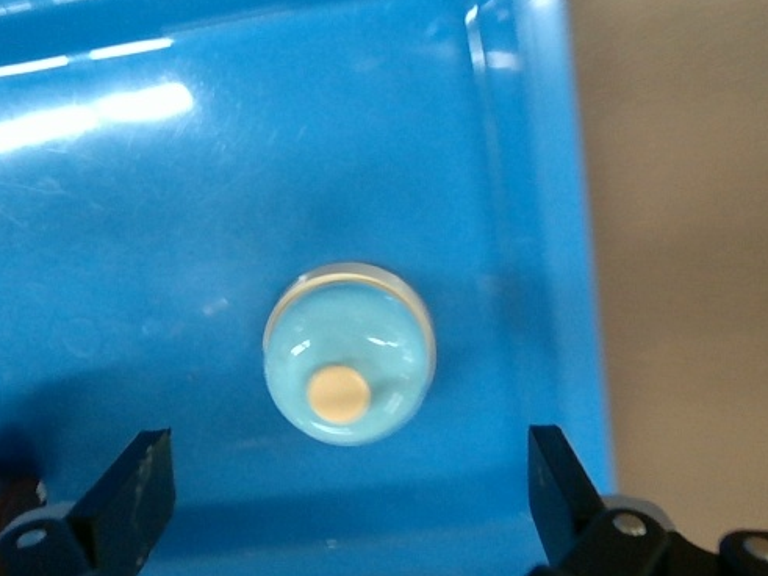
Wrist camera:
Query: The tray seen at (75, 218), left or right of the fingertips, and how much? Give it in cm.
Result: left: 11.2
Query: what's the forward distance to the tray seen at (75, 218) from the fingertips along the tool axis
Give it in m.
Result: 0.080
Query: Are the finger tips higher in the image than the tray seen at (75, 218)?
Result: no
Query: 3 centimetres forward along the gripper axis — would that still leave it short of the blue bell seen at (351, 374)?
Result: yes
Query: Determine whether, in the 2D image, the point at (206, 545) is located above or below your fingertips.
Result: below
